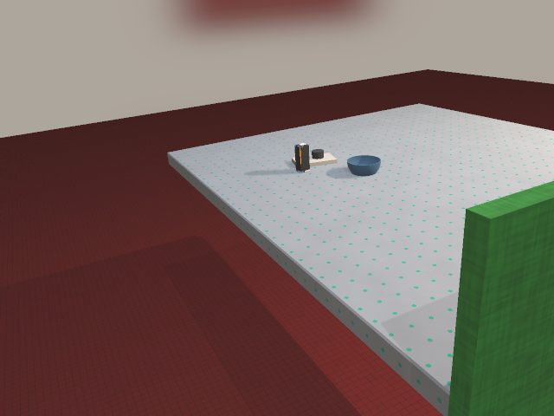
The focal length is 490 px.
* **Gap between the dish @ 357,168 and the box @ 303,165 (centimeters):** 7.2
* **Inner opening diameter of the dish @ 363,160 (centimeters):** 5.9
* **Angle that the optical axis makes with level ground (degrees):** 23
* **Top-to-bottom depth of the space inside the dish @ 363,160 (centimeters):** 1.9
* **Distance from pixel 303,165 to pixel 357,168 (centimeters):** 10.5
